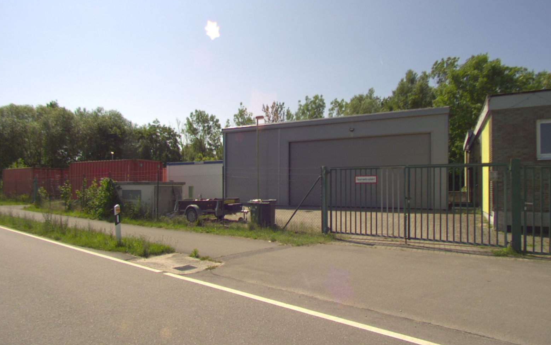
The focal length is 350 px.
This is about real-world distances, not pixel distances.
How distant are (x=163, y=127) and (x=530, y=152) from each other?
204 feet

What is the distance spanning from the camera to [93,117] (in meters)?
59.9

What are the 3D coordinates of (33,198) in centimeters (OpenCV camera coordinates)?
(-1823, 188, 2561)

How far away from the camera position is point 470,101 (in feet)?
127

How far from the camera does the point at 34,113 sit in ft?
204

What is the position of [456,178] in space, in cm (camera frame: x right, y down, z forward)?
(412, 14, 828)

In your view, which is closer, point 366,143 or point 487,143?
point 487,143

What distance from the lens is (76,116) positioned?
208ft

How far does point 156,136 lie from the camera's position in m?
59.6

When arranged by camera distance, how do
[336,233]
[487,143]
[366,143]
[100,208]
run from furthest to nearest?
[366,143]
[100,208]
[487,143]
[336,233]

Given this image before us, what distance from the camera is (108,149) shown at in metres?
59.3

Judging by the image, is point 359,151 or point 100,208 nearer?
point 100,208

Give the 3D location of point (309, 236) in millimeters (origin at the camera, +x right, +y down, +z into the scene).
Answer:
(909, 1673, 9569)

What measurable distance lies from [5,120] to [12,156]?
5.62m

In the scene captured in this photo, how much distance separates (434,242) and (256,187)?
11.4m

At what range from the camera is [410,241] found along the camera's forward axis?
30.9ft

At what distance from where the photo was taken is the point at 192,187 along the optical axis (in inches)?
851

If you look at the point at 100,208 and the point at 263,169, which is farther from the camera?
the point at 263,169

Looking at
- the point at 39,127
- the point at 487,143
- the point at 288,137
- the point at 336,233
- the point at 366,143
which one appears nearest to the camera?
the point at 336,233

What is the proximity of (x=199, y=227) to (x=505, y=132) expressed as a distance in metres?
9.94

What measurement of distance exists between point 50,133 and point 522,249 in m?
68.1

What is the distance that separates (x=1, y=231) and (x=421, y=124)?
17440 millimetres

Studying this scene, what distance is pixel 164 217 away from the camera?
1456cm
